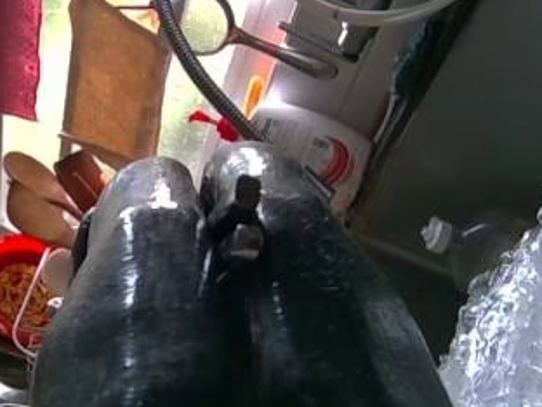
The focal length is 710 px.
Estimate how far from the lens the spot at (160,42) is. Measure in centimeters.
74.0 centimeters.

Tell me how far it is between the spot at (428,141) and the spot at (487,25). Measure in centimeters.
11.7 centimeters.

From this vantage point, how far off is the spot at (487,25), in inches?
21.9 inches.

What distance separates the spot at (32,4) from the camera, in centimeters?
73.6 centimeters.

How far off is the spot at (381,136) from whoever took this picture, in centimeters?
66.8 centimeters.

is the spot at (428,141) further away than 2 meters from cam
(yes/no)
No.

